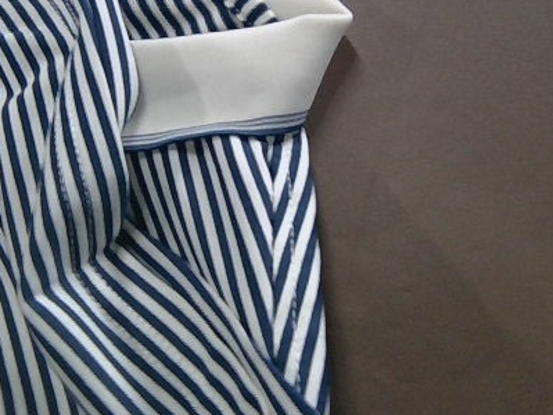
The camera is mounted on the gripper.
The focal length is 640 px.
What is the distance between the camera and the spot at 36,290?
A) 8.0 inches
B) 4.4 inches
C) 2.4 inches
A)
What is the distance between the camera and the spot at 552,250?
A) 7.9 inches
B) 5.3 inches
A)
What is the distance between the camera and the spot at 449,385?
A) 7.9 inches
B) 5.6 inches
A)
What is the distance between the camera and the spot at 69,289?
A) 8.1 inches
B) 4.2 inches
A)
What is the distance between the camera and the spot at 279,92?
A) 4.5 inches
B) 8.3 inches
B)
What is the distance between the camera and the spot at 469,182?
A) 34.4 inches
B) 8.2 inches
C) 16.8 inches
B)
